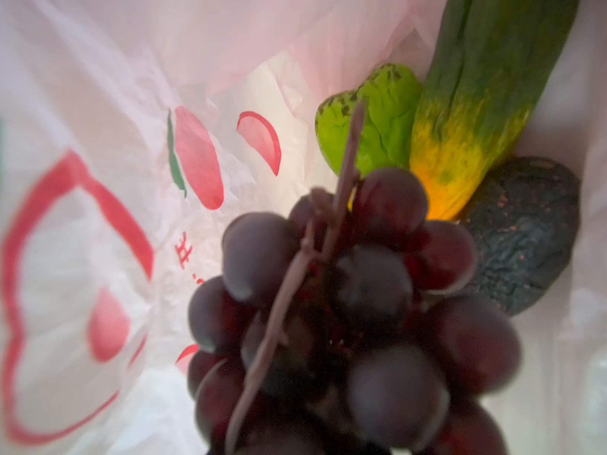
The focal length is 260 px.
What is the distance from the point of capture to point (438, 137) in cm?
12.5

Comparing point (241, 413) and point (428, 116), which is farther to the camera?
point (428, 116)

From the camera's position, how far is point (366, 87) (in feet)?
0.475

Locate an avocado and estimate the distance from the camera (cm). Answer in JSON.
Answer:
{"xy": [524, 232], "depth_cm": 12.4}

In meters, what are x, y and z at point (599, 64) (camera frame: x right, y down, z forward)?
(0.118, -0.061, 0.109)

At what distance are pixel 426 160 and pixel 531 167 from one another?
0.166 feet

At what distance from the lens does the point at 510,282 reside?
0.129 m

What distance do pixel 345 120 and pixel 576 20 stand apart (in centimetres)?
9.6

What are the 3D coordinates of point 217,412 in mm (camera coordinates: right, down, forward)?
(-21, 43, 61)

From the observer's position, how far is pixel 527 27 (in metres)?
0.104

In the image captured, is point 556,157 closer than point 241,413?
No

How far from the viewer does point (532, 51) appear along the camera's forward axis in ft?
0.349

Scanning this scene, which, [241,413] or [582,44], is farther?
[582,44]

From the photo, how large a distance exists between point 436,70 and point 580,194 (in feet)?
0.281

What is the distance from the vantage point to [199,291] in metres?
0.072

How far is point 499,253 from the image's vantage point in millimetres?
129

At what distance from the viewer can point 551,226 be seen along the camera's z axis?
120mm
